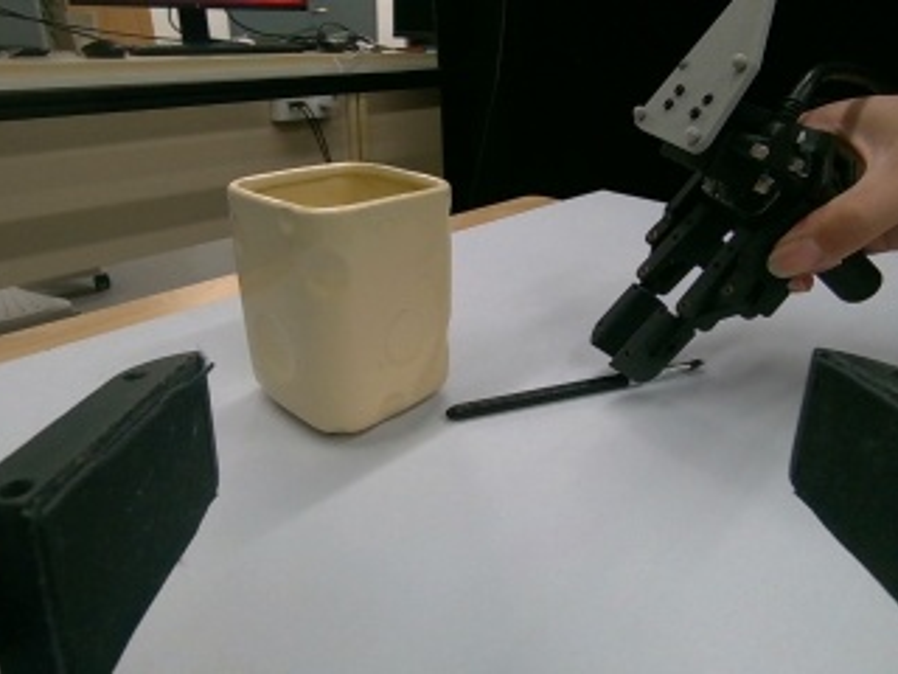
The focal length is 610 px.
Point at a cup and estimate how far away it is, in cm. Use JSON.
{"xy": [343, 293], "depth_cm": 24.6}
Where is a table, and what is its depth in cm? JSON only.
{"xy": [472, 560], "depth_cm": 22.0}
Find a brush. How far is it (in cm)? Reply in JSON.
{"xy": [543, 397], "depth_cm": 31.1}
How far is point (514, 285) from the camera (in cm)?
46.1
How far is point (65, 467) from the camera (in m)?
0.061
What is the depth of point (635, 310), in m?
0.319
